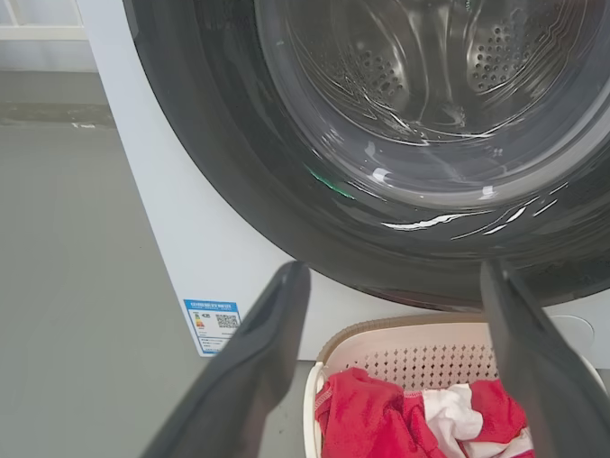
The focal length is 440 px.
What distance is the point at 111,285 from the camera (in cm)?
71.4

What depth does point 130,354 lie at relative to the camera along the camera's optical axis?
2.038 ft

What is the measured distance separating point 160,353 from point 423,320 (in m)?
0.349

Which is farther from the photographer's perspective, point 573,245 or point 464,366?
point 464,366

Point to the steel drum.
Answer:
[431,58]

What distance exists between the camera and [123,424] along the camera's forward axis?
54.6 centimetres

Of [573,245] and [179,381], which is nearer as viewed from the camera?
[573,245]

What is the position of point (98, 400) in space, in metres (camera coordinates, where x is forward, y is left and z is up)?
(0.573, 0.242, -0.205)

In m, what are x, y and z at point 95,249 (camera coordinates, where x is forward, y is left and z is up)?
(0.775, 0.328, -0.033)

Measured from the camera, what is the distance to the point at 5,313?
0.678 metres

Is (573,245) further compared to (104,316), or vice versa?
(104,316)

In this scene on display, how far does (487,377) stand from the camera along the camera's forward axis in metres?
0.512

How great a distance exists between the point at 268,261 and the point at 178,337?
21.4 cm

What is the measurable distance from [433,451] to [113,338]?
0.441 m

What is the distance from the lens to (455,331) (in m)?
0.497

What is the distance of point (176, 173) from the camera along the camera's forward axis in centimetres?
46.1

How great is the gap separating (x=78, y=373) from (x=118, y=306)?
109mm

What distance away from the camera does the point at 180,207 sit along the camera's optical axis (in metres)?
0.485
